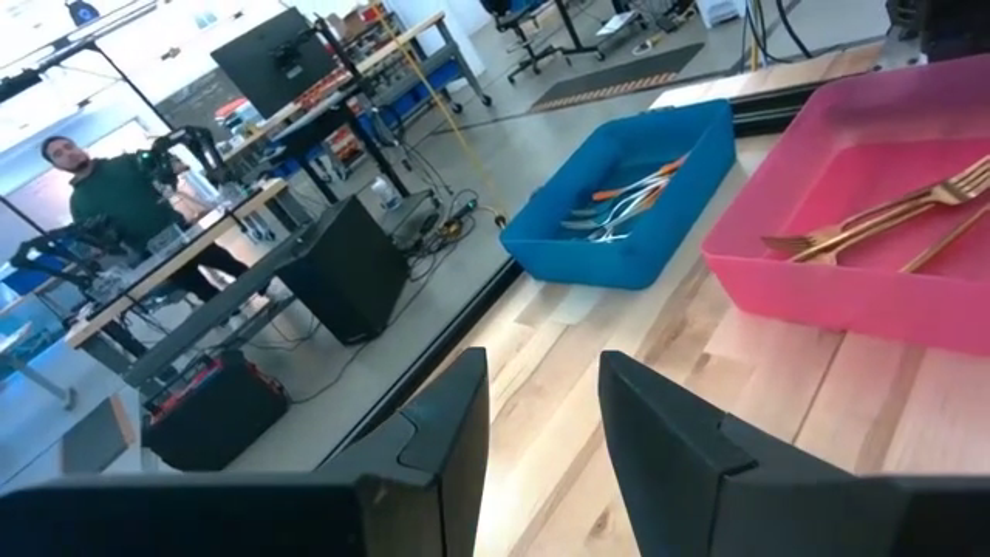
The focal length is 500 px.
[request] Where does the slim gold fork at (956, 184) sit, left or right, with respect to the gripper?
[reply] The slim gold fork at (956, 184)? right.
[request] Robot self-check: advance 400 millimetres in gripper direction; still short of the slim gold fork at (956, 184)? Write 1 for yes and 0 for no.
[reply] 0
